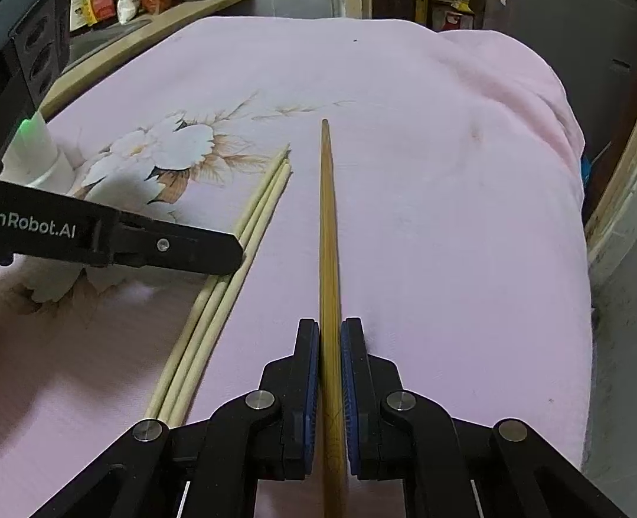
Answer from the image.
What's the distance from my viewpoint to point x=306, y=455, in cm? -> 7 centimetres
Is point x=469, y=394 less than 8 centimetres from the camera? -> no
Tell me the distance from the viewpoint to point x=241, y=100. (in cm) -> 26 centimetres
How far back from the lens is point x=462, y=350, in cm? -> 13 centimetres
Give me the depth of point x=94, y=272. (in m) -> 0.17 metres
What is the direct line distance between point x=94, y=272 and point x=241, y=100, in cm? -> 17 centimetres
